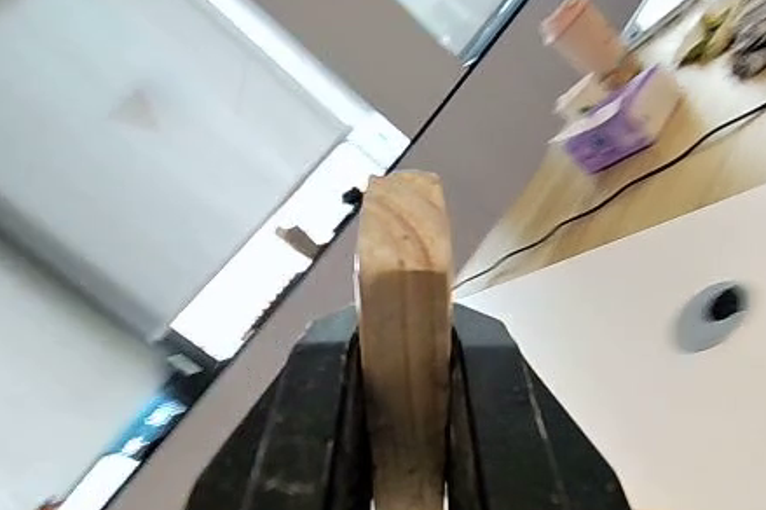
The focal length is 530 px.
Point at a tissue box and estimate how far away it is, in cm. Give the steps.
Position in the image: (625, 123)
Edges: (605, 100), (639, 149)
Apparent span = sqrt((639 - 605)^2 + (149 - 100)^2) = 60 px
Real span ≈ 8.4 cm
Depth = focal length * real span / apparent span = 530 * 8.4 / 60 = 74.2 cm
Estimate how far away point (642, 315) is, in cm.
43.8
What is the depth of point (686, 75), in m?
0.733
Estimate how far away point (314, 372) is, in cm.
7.4
